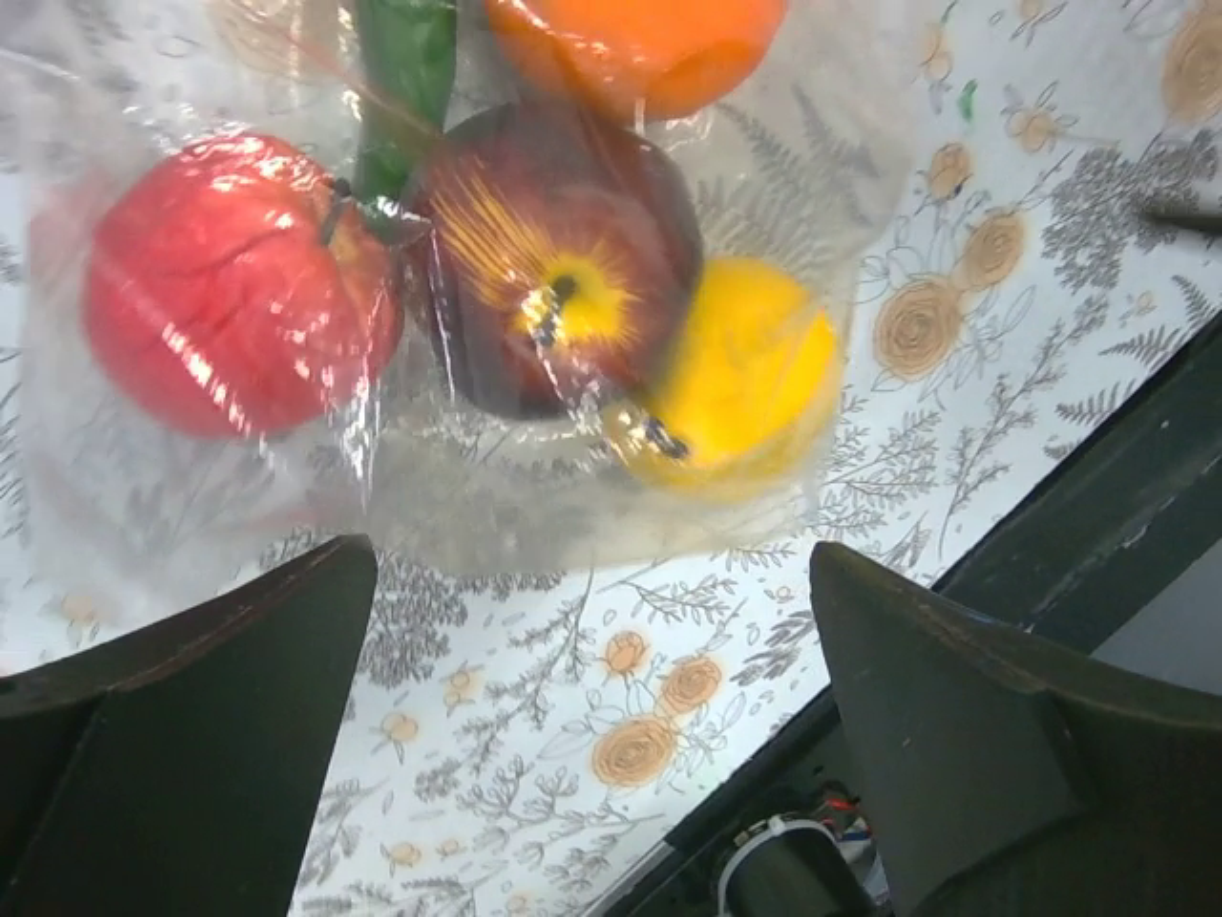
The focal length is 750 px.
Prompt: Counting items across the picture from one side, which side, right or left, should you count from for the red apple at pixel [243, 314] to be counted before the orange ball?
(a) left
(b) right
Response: (a) left

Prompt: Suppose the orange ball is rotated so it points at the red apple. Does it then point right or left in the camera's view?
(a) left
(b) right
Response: (a) left

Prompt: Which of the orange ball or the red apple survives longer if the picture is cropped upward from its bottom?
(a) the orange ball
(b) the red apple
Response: (a) the orange ball

